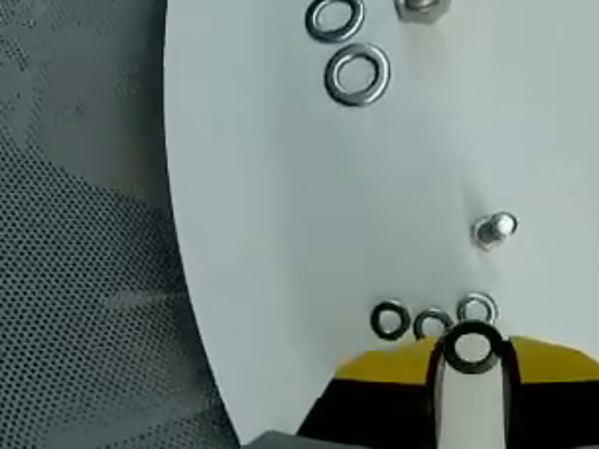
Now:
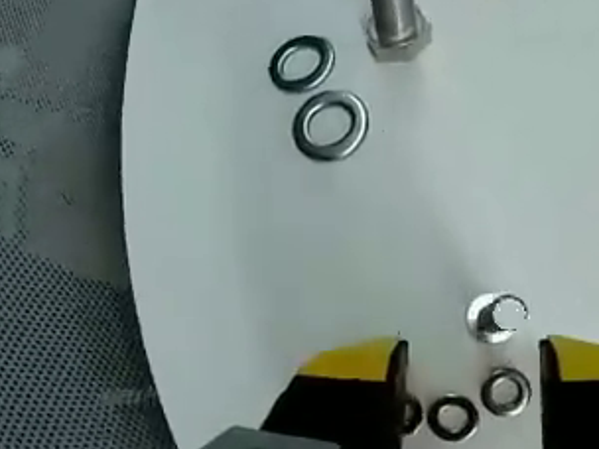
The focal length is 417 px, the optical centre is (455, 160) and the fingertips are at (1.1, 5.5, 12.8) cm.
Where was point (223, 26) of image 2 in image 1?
out of view
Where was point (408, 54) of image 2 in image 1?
[430, 18]
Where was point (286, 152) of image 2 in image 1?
[316, 96]
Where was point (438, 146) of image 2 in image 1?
[449, 103]
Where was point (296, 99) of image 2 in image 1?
[328, 49]
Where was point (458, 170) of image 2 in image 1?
[464, 126]
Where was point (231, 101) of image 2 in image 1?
[268, 44]
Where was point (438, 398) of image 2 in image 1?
[422, 311]
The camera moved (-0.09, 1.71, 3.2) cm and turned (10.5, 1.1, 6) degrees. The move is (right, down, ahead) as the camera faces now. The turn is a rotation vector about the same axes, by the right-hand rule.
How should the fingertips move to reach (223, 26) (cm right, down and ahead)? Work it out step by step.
Same point in image 1: out of view, so can't triangulate
Depth ≈ 22.0 cm
Right of the camera ≈ -14.4 cm
Down from the camera ≈ -8.3 cm
Offset = (right, down, depth) - fingertips = (-14.4, -8.3, 22.0) - (1.1, 5.5, 12.8) = (-15.5, -13.8, 9.2) cm
Is that point where the fingertips would close? no
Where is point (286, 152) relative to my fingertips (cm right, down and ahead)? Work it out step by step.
Same point in image 1: (316, 96)
Lens distortion: too large to triangulate
Depth ≈ 18.6 cm
Right of the camera ≈ -8.0 cm
Down from the camera ≈ -0.4 cm
Offset = (right, down, depth) - fingertips = (-8.0, -0.4, 18.6) - (1.1, 5.5, 12.8) = (-9.1, -5.9, 5.8) cm
Is that point where the fingertips would close? no
